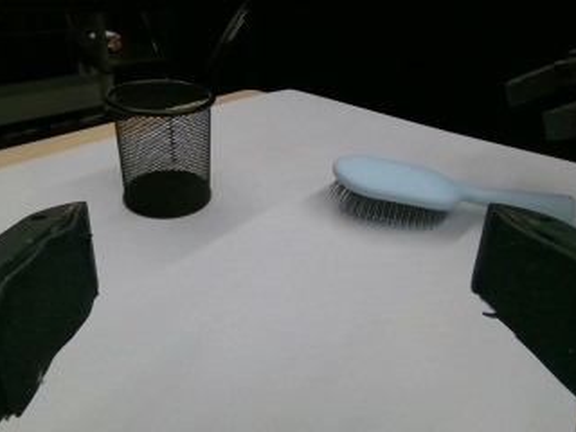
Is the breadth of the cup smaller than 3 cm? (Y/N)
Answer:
N
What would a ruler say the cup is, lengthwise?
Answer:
about 12.7 cm
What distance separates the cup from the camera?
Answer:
about 31.2 cm
